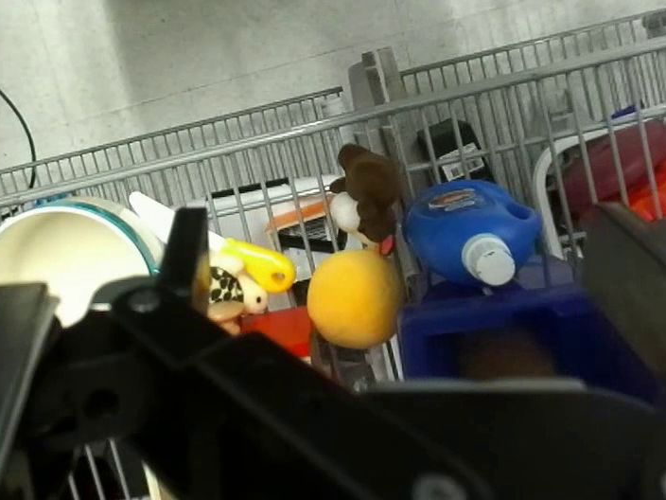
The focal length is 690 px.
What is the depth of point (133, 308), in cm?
11.2
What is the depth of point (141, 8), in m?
1.201
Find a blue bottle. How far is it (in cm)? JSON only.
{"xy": [472, 231], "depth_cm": 39.0}
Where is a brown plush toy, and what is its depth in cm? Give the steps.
Pixel: (367, 188)
Endpoints: (359, 238), (368, 150)
Size in pixels = sqrt((368 - 359)**2 + (238 - 150)**2) = 88 px
Actual size ~ 5.9 cm
Depth = focal length * actual size / size in pixels = 690 * 5.9 / 88 = 46.3 cm
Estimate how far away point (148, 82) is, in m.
1.214
